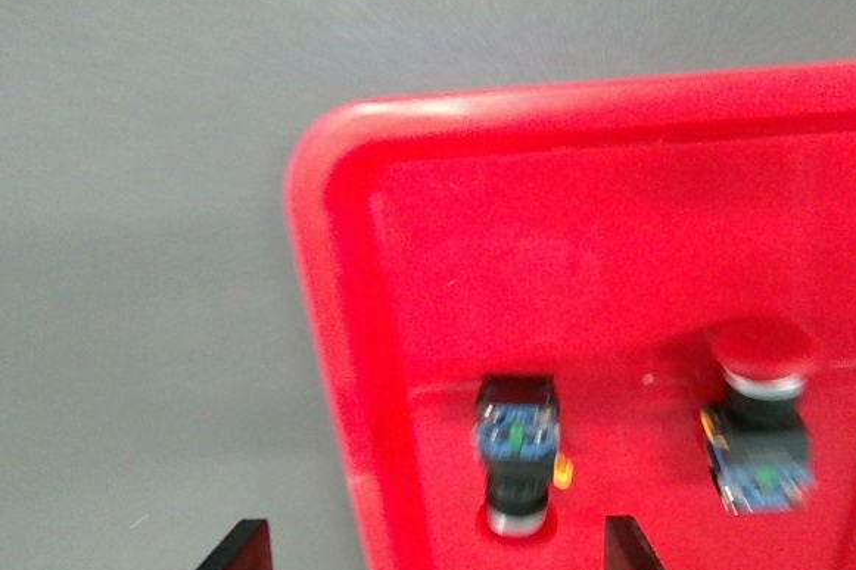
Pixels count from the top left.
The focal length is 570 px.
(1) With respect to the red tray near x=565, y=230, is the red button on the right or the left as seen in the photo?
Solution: right
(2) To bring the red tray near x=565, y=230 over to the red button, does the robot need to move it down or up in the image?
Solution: down
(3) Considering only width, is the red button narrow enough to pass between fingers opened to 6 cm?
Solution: yes
